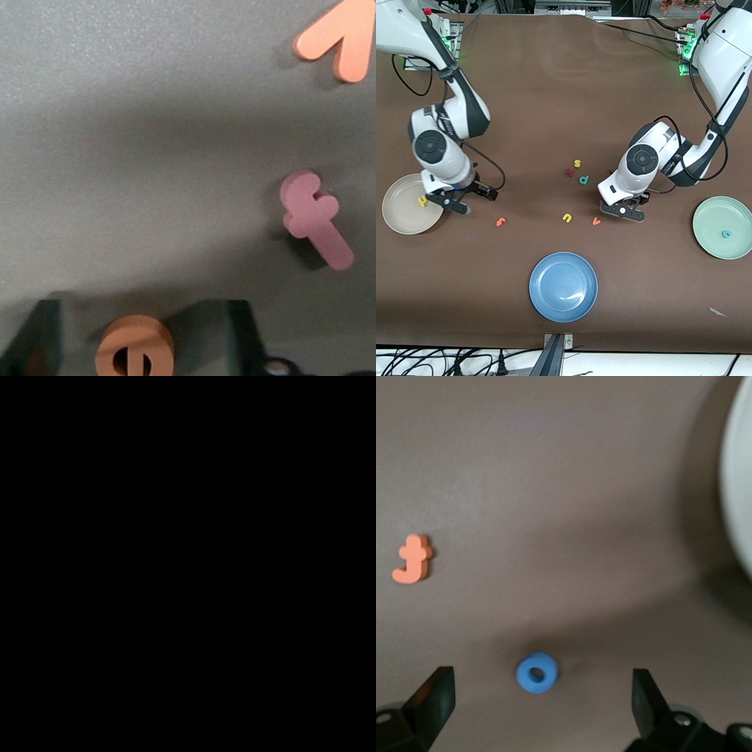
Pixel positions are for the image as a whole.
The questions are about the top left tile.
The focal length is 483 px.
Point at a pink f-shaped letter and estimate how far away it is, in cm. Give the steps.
Pixel: (318, 222)
Endpoints: (298, 171), (324, 261)
Size in the image = sqrt((324 - 298)^2 + (261 - 171)^2) = 94 px
Actual size ≈ 3.0 cm
Distance from the camera = focal length * actual size / size in the image = 483 * 3.0 / 94 = 15.4 cm
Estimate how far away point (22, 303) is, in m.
0.16
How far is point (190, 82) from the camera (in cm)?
14.9
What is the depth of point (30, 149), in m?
0.15
